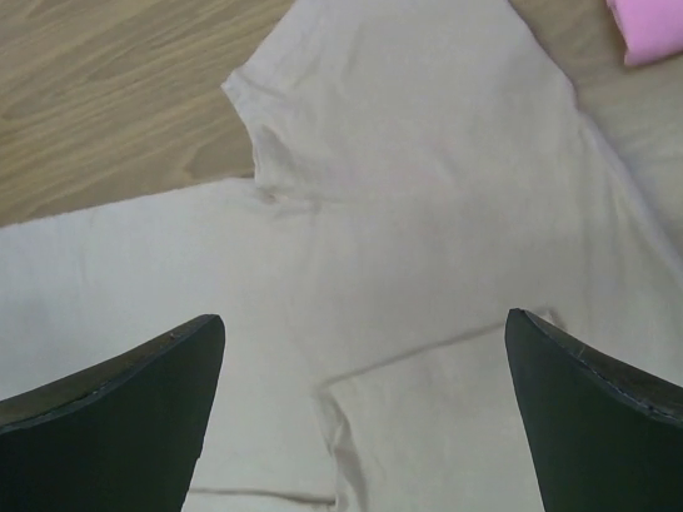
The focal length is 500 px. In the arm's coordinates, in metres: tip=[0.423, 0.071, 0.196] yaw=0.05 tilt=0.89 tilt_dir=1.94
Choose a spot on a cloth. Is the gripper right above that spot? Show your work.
Cloth: at (673, 4)
Where the gripper would land: (473, 276)
Error right in the image ≈ 0.102 m
Error up in the image ≈ 0.130 m
Image right, in the arm's axes = (cos(yaw), sin(yaw)) = (cos(0.05), sin(0.05)) = (0.999, 0.050)
Image up, in the arm's axes = (-sin(yaw), cos(yaw)) = (-0.050, 0.999)
Move = error right · image right + error up · image up = 0.102 · (0.999, 0.050) + 0.130 · (-0.050, 0.999) = (0.095, 0.135) m
Goal = tip + move = (0.423, 0.071) + (0.095, 0.135) = (0.518, 0.206) m
Length of the move = √(0.095² + 0.135²) = 0.165 m
Lined up (within 0.02 m)? 0.165 ≥ 0.02, so no
